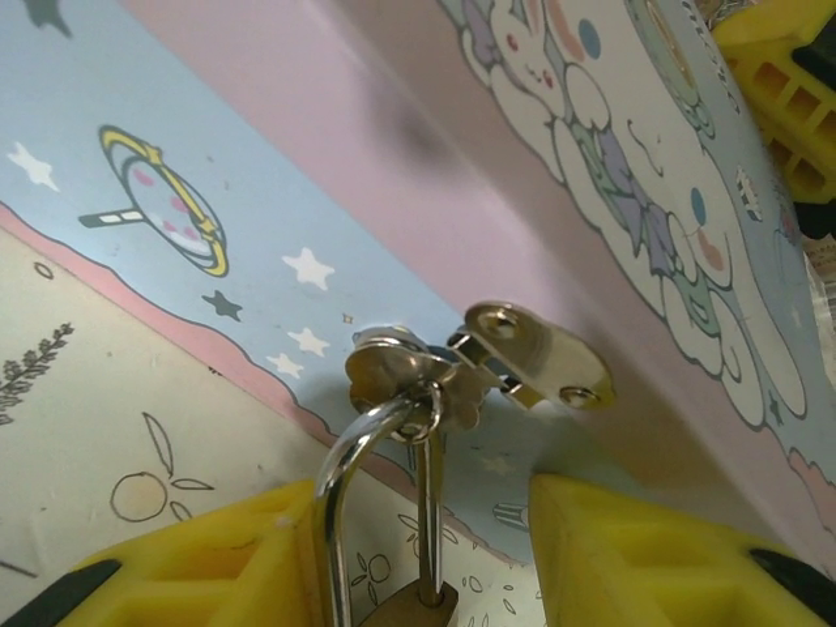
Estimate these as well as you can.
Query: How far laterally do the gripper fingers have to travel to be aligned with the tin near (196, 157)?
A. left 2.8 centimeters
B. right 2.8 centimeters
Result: A
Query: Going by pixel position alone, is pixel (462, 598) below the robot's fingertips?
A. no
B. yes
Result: B
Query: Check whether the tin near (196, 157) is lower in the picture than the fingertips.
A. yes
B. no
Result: B
